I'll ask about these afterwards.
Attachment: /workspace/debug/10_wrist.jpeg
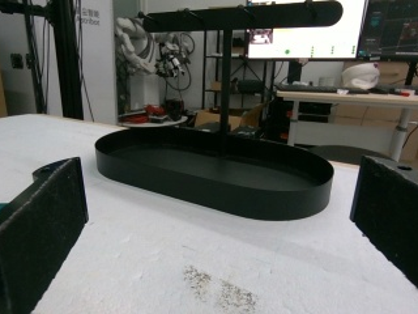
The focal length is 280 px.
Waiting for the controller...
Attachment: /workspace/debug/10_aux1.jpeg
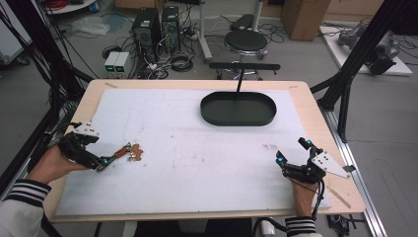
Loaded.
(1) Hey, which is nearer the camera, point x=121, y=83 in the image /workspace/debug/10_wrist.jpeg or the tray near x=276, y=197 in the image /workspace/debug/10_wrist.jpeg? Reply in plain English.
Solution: It's the tray near x=276, y=197 in the image /workspace/debug/10_wrist.jpeg.
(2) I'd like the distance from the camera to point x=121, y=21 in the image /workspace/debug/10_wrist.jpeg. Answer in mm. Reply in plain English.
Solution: It's 2661 mm away.
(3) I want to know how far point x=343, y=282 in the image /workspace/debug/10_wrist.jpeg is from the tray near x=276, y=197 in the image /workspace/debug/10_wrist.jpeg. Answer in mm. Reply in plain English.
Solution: About 82 mm apart.
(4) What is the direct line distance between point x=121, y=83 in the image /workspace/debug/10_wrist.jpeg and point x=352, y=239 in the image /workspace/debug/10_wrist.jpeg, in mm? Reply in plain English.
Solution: approx 3164 mm
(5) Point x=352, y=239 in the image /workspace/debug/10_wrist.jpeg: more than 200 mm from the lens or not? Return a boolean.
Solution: True
